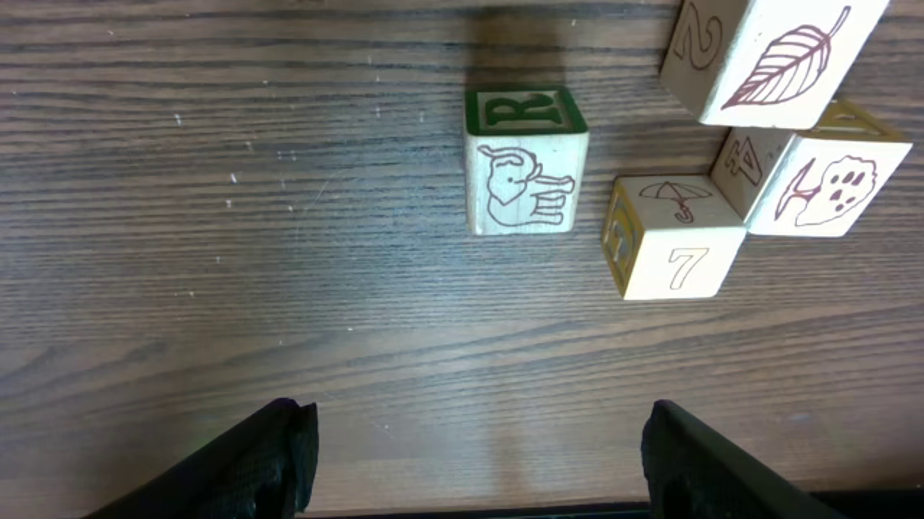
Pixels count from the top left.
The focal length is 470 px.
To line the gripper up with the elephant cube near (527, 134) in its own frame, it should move 0.6 in to the right and 2.0 in up.
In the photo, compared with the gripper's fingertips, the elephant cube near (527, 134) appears higher.
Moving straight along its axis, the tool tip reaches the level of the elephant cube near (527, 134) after 1.7 in.
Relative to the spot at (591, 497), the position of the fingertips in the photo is higher.
